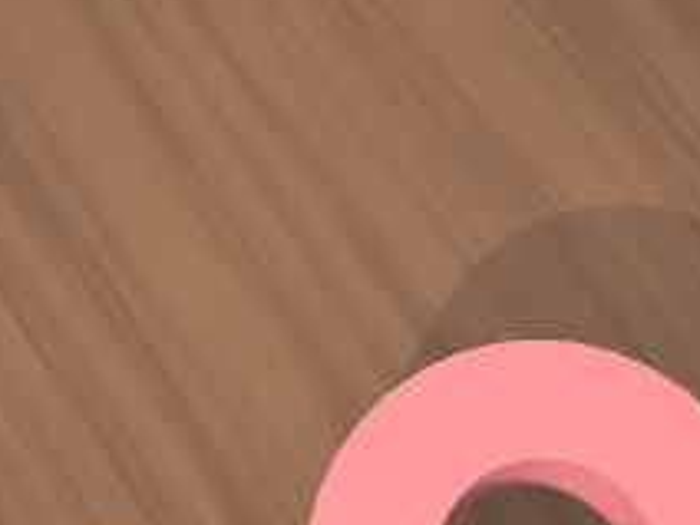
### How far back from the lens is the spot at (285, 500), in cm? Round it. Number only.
19

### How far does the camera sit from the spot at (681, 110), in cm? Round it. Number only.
22

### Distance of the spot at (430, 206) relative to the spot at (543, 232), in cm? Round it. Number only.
2

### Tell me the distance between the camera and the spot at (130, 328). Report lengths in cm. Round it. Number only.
20

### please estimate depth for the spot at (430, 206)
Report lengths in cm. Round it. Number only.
21

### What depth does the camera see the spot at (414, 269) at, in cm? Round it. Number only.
21

